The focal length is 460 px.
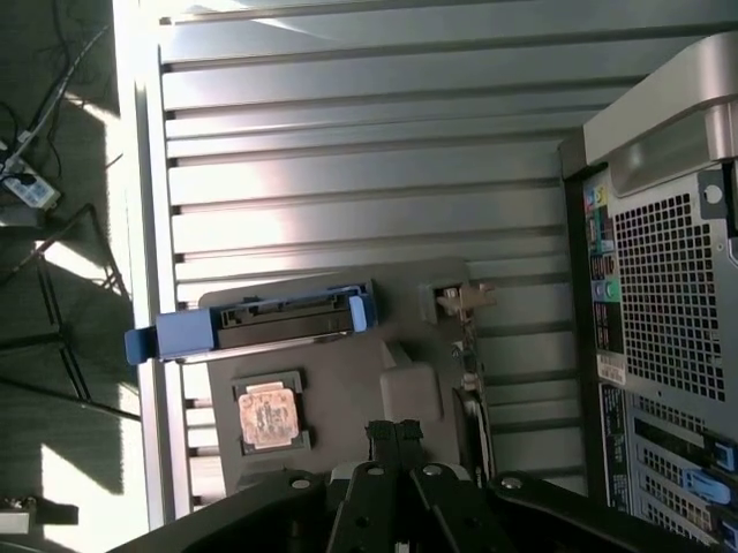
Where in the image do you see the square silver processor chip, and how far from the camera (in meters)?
(271, 416), 0.348 meters

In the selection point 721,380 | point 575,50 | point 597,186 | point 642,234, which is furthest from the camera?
point 575,50

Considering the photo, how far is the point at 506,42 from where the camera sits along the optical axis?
1.226 feet

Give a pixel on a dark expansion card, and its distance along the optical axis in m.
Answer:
[467,347], 0.305 m

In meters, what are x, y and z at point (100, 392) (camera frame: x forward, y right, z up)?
(1.196, -0.709, -0.293)

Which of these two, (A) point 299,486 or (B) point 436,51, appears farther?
(B) point 436,51

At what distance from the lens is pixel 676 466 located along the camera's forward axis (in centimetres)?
29.9

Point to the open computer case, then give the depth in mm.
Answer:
[669, 289], 264 mm

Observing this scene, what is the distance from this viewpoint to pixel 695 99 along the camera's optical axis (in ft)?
0.702

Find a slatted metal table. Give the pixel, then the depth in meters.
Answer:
(347, 115), 0.374 meters

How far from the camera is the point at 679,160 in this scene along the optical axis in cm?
24.6

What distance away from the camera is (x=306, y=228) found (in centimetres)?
37.2

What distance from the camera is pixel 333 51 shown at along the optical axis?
0.375 metres

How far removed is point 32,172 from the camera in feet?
3.905

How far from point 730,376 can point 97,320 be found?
4.365 ft

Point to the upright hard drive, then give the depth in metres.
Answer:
[283, 322], 0.216 metres

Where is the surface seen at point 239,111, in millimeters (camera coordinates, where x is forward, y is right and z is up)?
(374, -106, 142)

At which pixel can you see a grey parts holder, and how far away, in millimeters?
[409, 393], 227 millimeters

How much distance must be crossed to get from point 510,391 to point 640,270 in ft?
0.452

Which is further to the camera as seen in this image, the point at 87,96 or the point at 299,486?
the point at 87,96

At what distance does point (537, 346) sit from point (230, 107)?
12.64 inches

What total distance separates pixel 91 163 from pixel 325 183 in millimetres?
1129

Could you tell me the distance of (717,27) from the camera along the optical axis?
0.369m
